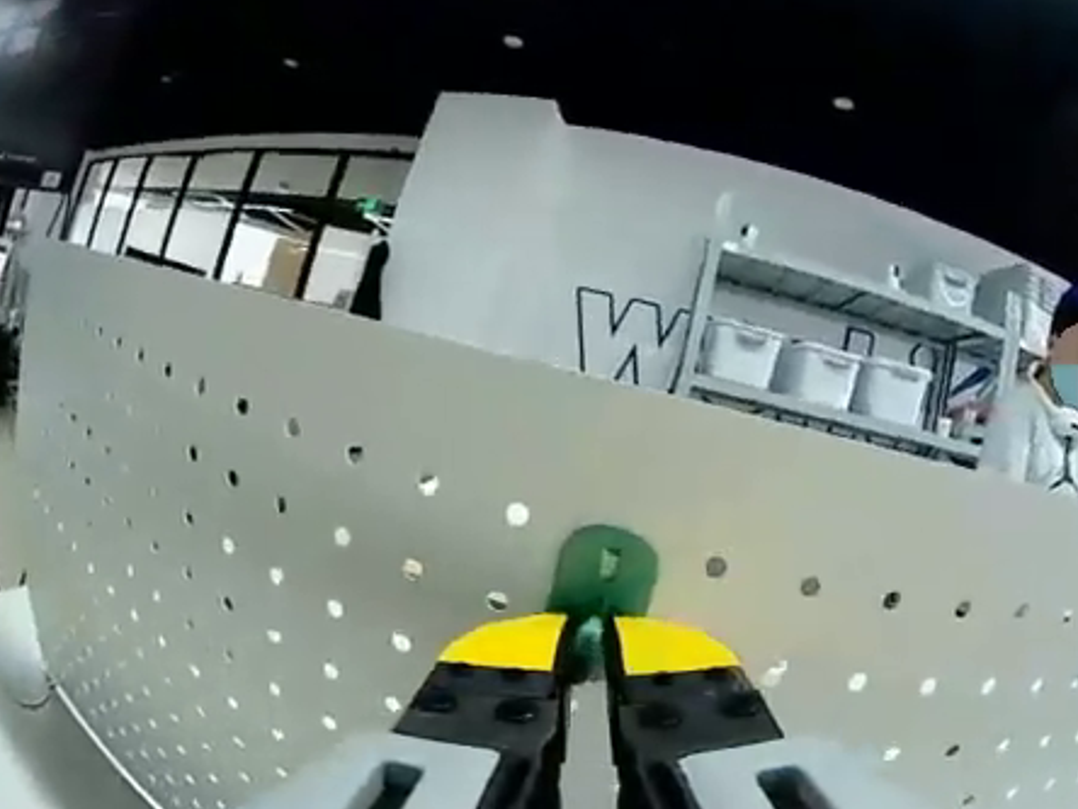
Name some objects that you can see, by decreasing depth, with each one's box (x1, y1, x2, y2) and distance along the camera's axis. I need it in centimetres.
metal shelving unit: [675, 199, 1020, 464]; 215.9 cm
white storage bin: [772, 340, 859, 411]; 200.2 cm
white storage bin: [903, 262, 976, 313]; 198.7 cm
white storage bin: [699, 318, 782, 389]; 198.0 cm
white storage bin: [852, 357, 932, 425]; 192.9 cm

